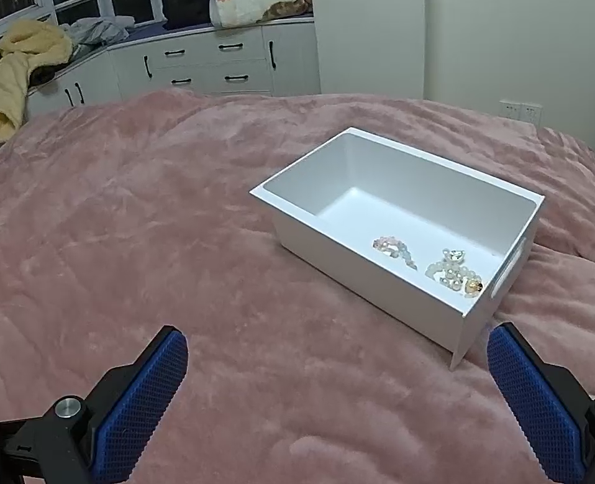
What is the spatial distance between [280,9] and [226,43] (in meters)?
0.347

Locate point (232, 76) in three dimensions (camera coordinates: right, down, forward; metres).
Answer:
(-0.338, -0.820, 1.762)

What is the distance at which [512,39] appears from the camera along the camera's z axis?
3.406 feet

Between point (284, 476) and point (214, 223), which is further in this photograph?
point (214, 223)

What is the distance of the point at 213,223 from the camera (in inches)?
21.91

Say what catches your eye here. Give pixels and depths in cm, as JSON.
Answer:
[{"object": "pink blanket", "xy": [82, 242], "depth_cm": 54.6}, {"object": "white open box", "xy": [530, 209], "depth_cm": 35.4}]

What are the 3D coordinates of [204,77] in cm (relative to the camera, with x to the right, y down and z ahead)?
(-50.3, -84.6, 181.9)

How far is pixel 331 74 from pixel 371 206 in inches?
35.75

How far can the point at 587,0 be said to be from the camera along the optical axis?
810 millimetres

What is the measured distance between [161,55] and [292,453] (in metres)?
2.053

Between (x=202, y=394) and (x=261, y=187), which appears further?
(x=261, y=187)

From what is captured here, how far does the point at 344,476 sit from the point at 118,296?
1.179 ft

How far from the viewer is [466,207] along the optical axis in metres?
0.427

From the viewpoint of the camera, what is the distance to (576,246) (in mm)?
393

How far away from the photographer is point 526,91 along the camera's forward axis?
1144 mm

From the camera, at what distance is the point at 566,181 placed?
0.451 metres

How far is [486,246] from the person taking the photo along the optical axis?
434mm

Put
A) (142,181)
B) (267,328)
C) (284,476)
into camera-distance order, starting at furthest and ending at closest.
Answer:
1. (142,181)
2. (267,328)
3. (284,476)
